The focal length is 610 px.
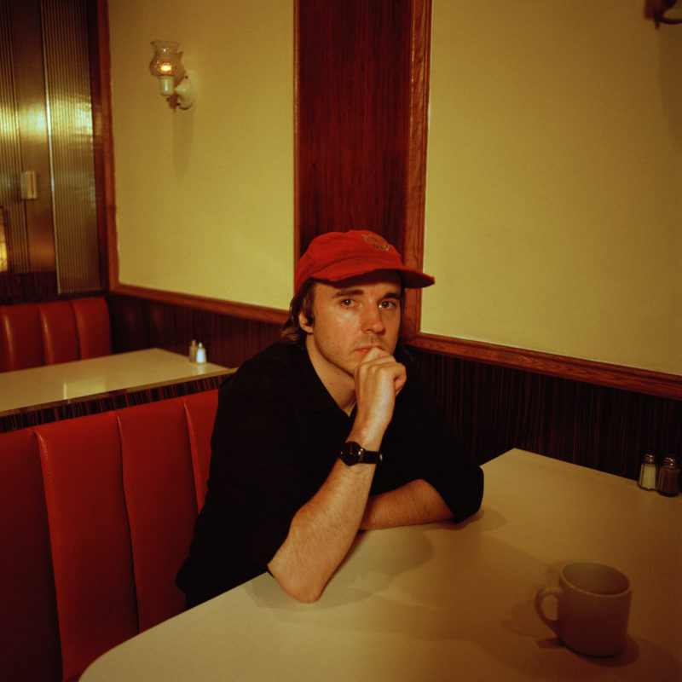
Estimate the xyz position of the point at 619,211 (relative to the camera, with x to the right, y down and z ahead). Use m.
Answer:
(0.71, -0.33, 1.55)

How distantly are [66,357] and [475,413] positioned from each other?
231 cm

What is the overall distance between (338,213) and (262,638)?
164 centimetres

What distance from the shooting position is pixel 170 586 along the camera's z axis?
4.66 feet

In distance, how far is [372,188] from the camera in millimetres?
2102

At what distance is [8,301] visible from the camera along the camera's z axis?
10.8 ft

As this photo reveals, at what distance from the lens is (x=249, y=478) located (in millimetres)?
1137

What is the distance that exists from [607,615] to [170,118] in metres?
2.90

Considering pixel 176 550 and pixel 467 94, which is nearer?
pixel 176 550

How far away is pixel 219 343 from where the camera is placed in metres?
2.88

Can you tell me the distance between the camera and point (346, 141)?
2.17 meters

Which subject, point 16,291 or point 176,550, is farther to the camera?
point 16,291

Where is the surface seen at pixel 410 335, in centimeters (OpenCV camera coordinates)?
(23, -2, 204)

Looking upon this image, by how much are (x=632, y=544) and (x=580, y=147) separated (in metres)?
1.00

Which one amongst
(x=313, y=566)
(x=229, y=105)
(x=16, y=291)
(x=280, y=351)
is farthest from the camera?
(x=16, y=291)

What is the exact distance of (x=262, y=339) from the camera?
8.68ft

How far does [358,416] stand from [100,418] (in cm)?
58

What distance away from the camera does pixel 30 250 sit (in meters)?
3.35

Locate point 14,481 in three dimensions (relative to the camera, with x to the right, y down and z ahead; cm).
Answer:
(-64, 27, 118)

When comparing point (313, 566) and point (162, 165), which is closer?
point (313, 566)

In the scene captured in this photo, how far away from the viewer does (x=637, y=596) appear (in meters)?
1.02

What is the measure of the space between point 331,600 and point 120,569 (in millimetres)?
588

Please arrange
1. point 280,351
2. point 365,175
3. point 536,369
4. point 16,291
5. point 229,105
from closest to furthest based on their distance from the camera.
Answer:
point 280,351 → point 536,369 → point 365,175 → point 229,105 → point 16,291
